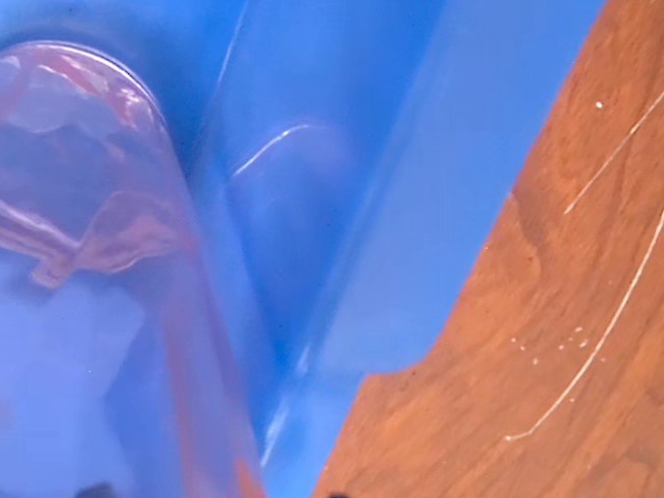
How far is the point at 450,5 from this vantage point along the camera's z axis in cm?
8.3

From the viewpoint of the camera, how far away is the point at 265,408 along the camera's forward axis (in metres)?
0.107

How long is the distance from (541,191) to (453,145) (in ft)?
0.447

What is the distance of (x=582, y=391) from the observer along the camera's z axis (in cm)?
26.2

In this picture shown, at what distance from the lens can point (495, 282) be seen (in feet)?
0.761

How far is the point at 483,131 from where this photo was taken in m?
0.092

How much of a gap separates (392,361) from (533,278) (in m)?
0.140

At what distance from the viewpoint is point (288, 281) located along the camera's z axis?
0.109 meters

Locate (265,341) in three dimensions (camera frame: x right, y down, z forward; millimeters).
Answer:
(-11, 13, 111)

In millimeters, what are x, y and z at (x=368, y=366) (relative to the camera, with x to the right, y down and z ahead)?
(4, 15, 105)

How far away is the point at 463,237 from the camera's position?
3.89 inches

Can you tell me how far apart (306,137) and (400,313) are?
31mm

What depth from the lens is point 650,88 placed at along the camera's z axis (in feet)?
0.696

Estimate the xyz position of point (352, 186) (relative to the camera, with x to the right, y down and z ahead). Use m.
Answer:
(0.002, -0.008, 0.095)

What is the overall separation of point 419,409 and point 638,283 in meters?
0.080

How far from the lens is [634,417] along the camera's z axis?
27.3 centimetres

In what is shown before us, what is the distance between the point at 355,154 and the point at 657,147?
157 mm
